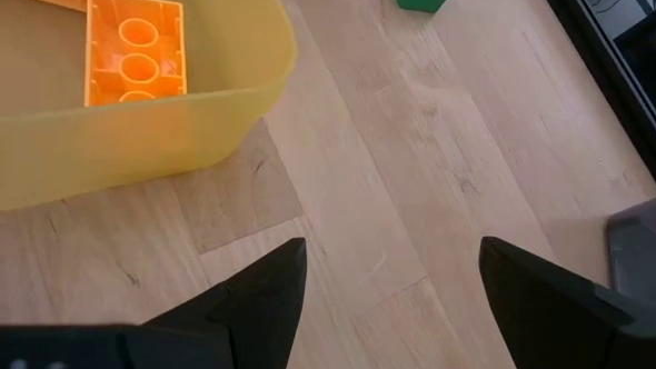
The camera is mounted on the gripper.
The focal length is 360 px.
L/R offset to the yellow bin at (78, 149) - left: 8 cm
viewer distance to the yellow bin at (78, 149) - 9 cm
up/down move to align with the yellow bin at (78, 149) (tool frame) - up: 3 cm
